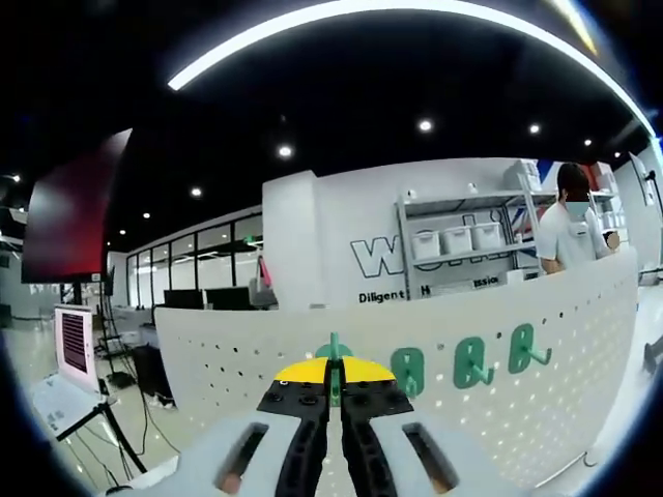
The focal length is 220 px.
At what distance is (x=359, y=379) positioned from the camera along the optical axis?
87mm

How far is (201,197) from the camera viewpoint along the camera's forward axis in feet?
11.067

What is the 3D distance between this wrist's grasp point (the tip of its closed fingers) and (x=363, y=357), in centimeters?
3.4

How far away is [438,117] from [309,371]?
301.9cm

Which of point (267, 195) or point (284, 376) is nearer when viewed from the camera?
point (284, 376)

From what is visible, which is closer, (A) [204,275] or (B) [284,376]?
(B) [284,376]

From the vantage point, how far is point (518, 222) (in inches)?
81.61

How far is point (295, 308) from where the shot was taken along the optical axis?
2.423 meters

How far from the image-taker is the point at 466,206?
6.834 feet

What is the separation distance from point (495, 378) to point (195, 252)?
478.8 cm

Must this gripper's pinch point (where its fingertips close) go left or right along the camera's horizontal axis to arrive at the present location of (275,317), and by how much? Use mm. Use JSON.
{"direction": "left", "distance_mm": 61}

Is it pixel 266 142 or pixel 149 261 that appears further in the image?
pixel 149 261

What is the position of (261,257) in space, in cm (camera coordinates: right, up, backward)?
(-86.4, -1.6, -248.3)

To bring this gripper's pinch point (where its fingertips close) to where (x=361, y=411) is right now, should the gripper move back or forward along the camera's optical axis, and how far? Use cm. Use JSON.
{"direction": "back", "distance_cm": 6.5}

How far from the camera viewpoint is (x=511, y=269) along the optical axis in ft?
6.698

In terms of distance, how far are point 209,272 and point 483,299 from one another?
435.2 cm

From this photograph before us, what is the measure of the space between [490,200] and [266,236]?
2.678 m

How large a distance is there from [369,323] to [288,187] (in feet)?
8.966

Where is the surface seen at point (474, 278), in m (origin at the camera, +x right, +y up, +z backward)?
(1.625, -0.256, -2.164)

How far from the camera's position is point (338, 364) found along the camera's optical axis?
11.0 centimetres

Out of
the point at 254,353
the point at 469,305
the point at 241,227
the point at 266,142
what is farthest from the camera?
the point at 241,227

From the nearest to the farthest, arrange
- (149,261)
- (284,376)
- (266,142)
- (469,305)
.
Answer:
(284,376), (469,305), (266,142), (149,261)

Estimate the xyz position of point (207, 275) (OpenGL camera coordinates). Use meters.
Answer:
(-2.442, -0.383, -3.691)

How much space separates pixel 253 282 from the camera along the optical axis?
250.3 centimetres

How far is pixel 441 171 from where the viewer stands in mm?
2442

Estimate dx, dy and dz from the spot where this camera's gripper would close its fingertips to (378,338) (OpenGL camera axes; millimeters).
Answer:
(21, -5, -23)

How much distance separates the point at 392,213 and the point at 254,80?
7.145 feet
